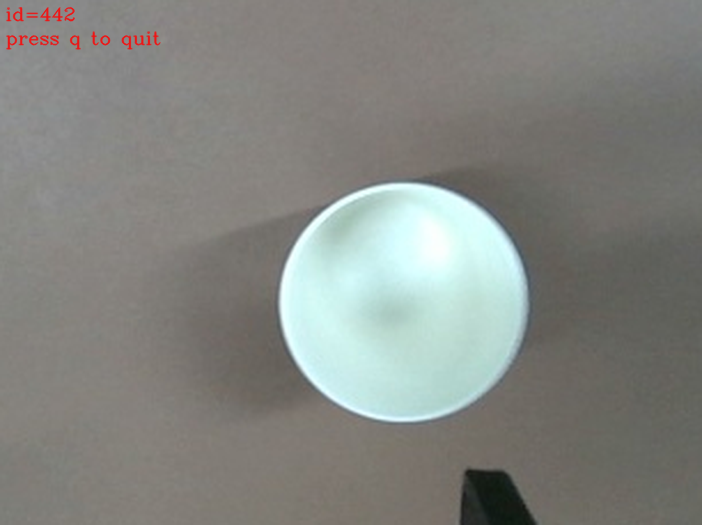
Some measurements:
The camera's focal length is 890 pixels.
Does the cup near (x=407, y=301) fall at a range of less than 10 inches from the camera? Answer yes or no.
no

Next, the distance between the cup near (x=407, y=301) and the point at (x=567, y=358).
around 2.8 inches

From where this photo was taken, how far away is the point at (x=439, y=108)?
around 14.1 inches

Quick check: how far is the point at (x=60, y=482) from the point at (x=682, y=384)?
around 10.3 inches

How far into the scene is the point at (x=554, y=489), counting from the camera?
around 15.3 inches

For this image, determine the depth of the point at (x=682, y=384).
around 15.1 inches

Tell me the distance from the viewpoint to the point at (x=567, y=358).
around 15.0 inches

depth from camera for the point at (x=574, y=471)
around 15.3 inches

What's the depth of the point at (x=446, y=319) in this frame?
around 13.7 inches

